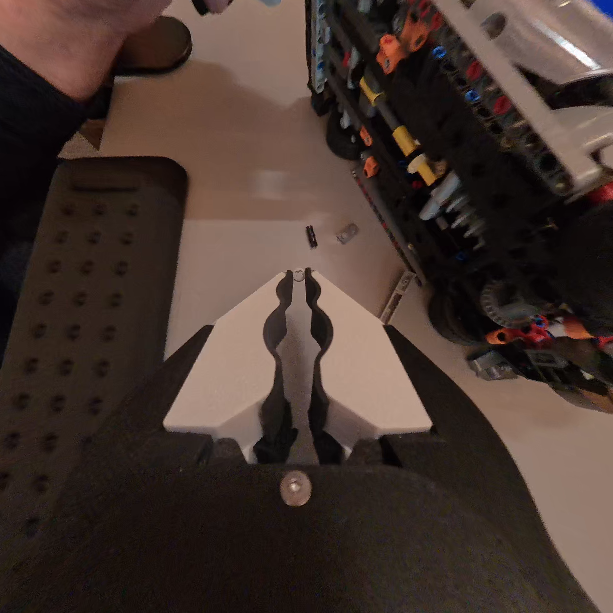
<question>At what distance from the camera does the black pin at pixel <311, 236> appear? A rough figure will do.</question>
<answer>20 centimeters</answer>
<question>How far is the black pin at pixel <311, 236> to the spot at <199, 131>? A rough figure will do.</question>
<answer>14 centimeters</answer>
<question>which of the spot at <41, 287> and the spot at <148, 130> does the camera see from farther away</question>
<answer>the spot at <148, 130></answer>
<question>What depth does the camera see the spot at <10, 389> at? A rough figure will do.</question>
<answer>16 centimeters</answer>
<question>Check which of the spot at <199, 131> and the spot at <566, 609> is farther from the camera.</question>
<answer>the spot at <199, 131></answer>
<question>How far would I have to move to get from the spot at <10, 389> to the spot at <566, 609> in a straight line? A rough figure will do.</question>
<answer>25 centimeters</answer>
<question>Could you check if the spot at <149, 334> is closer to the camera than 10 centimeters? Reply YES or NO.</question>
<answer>NO</answer>
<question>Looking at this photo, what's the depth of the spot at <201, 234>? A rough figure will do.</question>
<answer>21 centimeters</answer>
